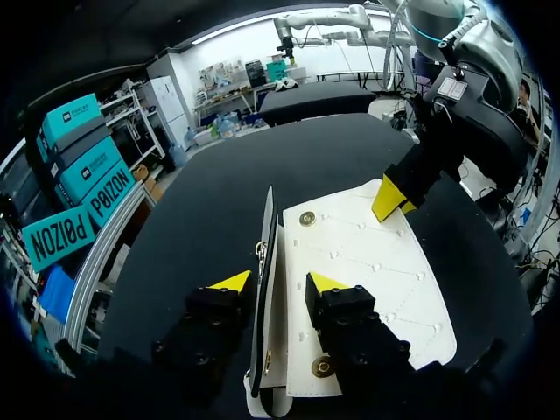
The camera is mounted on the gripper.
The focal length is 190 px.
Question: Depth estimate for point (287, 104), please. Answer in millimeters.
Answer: 942 mm

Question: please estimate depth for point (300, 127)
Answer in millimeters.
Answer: 592 mm

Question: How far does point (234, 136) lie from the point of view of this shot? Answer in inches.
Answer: 144.3 in

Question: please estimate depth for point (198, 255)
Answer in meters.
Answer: 0.269 m

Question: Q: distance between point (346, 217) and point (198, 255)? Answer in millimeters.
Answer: 227 mm

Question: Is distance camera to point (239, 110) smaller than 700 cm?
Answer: yes

